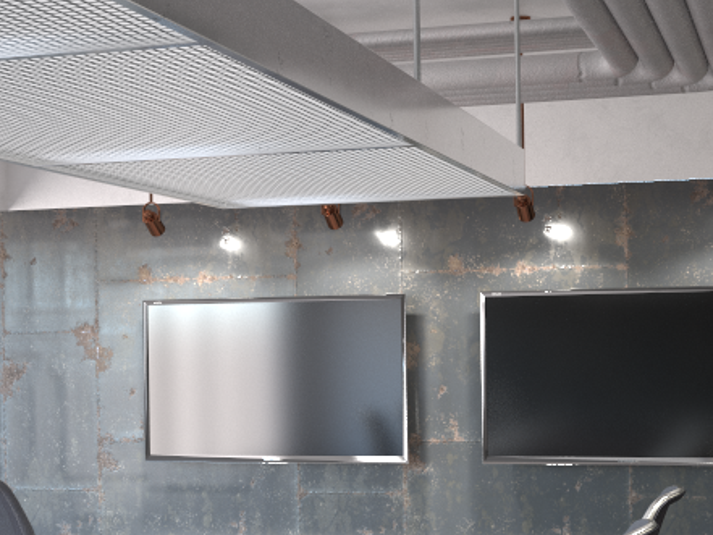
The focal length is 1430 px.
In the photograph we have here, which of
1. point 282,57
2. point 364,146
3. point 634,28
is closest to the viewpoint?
point 282,57

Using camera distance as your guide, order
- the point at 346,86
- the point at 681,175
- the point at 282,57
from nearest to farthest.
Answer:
the point at 282,57
the point at 346,86
the point at 681,175

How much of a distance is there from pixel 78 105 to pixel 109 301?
5.09 m

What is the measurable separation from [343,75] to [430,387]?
460 cm

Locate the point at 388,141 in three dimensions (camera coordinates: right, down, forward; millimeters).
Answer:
(102, -391, 4478)

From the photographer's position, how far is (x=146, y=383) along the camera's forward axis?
28.0 feet

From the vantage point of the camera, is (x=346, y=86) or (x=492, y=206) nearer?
(x=346, y=86)

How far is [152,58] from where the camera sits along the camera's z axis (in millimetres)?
3173

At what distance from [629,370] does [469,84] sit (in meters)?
2.15

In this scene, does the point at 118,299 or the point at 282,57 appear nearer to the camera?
the point at 282,57

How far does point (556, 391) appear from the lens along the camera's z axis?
778 cm

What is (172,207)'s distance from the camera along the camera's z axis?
28.4 ft

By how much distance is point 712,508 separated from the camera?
7628 mm

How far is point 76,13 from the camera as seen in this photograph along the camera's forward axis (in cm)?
274

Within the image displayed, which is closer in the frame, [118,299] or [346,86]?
[346,86]

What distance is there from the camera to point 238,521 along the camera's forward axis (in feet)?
27.7

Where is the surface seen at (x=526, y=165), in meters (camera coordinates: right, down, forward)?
(0.95, -0.57, 8.03)

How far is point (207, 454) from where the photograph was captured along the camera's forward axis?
27.5ft

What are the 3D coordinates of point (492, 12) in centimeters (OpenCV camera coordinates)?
(69, -129, 731)

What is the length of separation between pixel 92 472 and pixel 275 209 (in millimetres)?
1973

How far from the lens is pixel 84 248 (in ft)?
29.0

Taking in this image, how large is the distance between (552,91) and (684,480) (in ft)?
8.01

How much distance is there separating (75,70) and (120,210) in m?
5.53
